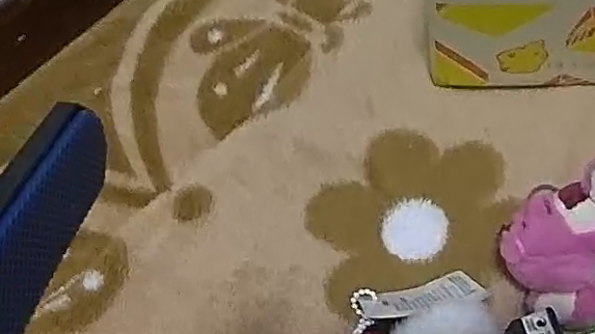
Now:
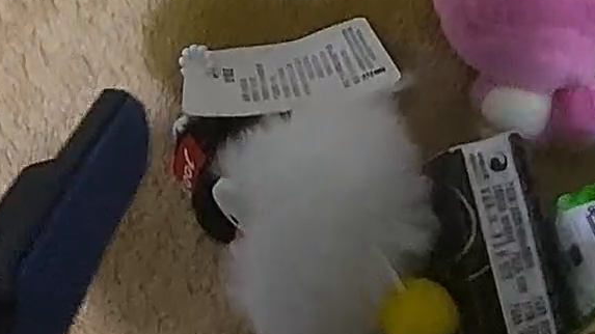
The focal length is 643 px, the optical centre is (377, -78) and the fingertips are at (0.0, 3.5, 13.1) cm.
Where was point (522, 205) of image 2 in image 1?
out of view
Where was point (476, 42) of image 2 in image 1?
[526, 268]
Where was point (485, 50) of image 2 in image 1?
[531, 272]
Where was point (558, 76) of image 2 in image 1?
[575, 281]
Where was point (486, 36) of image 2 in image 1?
[531, 264]
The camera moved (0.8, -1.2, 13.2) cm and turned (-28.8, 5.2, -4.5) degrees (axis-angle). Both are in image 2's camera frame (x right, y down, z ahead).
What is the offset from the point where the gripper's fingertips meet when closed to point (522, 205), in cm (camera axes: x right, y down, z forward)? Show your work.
In image 1: out of view, so can't triangulate
Depth by eye ≈ 11.7 cm
Right of the camera ≈ 2.9 cm
Down from the camera ≈ 5.7 cm
From the fingertips = (right, down, depth) - fingertips = (2.9, 5.7, 11.7) - (0.0, 3.5, 13.1) = (2.9, 2.2, -1.4) cm
Between the fingers? maybe
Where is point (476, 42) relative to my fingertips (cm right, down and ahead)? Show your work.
In image 1: (526, 268)
Lens distortion: too large to triangulate
Depth by eye ≈ 14.5 cm
Right of the camera = (x - centre x) * depth / focal length = (476 - 377) * 14.5 / 643 = 2.2 cm
Down from the camera = (y - centre y) * depth / focal length = (42 - (-78)) * 14.5 / 643 = 2.7 cm
From the fingertips = (right, down, depth) - fingertips = (2.2, 2.7, 14.5) - (0.0, 3.5, 13.1) = (2.2, -0.8, 1.4) cm
Between the fingers? no
